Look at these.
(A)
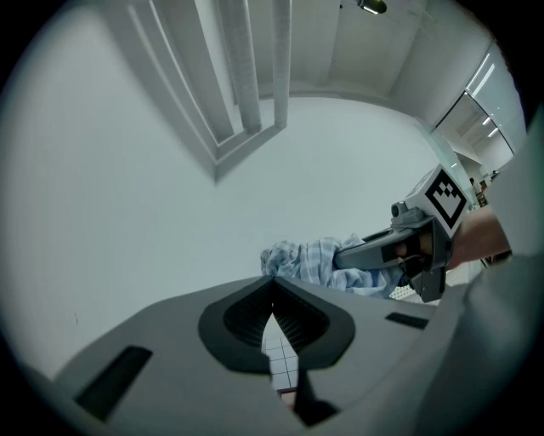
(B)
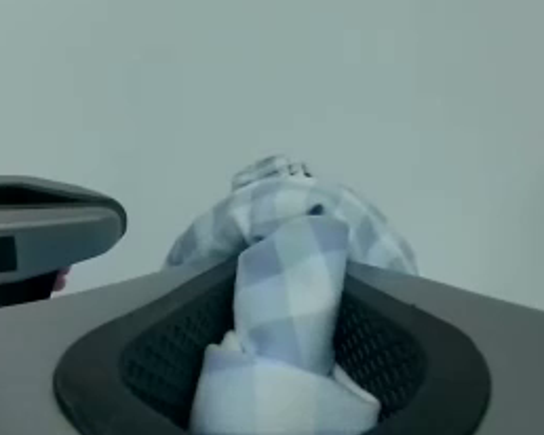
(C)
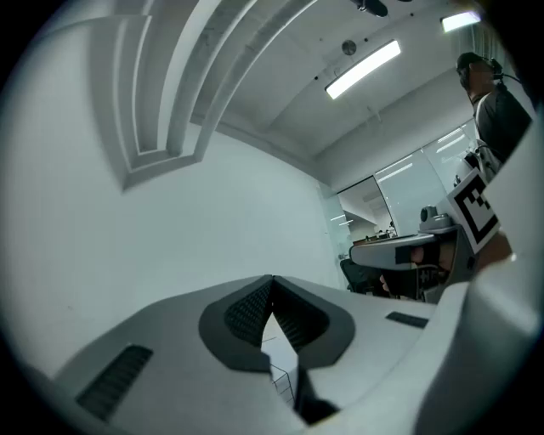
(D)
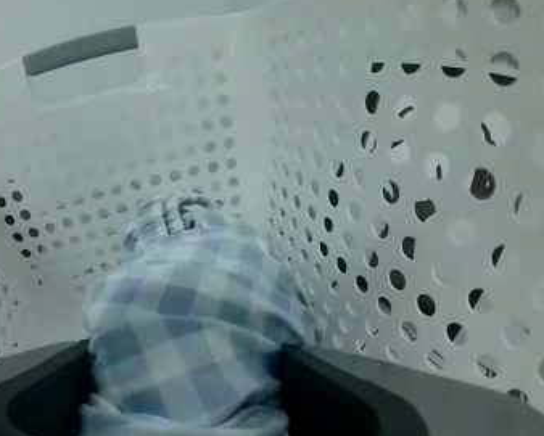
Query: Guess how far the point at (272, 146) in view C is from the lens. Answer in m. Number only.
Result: 2.143
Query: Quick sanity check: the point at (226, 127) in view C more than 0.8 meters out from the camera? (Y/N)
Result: Y.
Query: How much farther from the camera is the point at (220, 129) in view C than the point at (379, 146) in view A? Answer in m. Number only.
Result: 0.691
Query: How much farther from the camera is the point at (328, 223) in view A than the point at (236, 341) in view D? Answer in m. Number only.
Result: 0.559
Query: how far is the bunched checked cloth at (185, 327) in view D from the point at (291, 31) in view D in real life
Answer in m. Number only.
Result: 0.176
